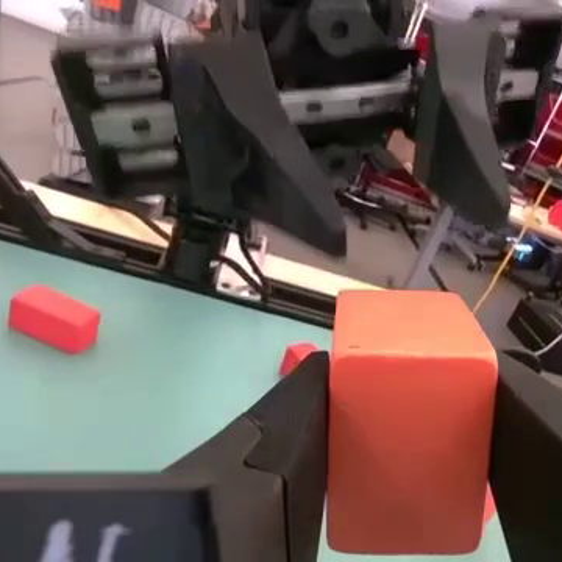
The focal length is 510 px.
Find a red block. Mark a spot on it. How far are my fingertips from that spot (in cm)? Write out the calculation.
Where the fingertips would meet: at (399, 369), depth ≈ 10.9 cm
Red block: at (55, 319), depth ≈ 38.2 cm
Ahead = object depth - fingertip depth = 38.2 - 10.9 = 27.3 cm
Right of the fingertips ≈ -23.6 cm
Down from the fingertips ≈ 0.9 cm
Total distance = √(ahead² + right² + down²) = √(27.3² + (-23.6)² + 0.9²) = 36.1 cm
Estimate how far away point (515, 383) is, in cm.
8.6
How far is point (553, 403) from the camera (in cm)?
7.7
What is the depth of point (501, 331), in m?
2.992
